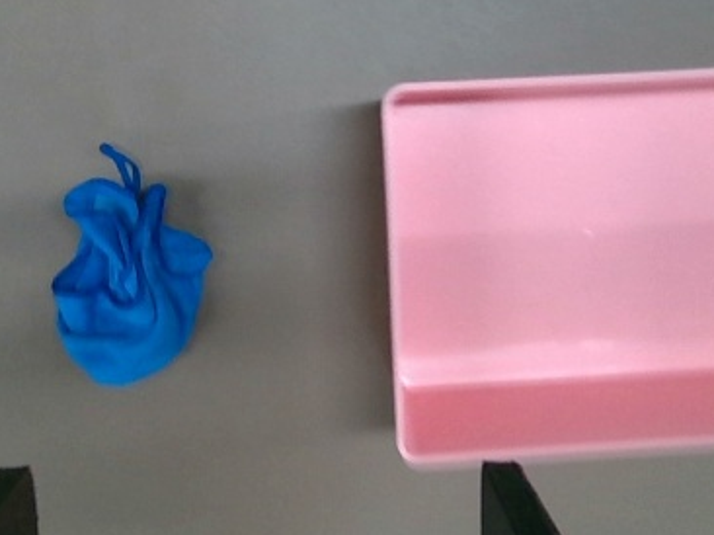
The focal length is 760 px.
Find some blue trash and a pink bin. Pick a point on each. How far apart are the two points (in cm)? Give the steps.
Blue trash: at (131, 284), depth ≈ 51.7 cm
Pink bin: at (646, 260), depth ≈ 56.1 cm
Gap in the image plane ≈ 37.3 cm
Depth gap = 56.1 − 51.7 = 4.4 cm
Straight-line distance = √(gap in the image plane² + depth gap²) = √(37.3² + 4.4²) = 37.6 cm
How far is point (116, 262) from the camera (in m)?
0.52
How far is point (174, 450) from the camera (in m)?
0.59
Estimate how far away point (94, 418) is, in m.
0.58
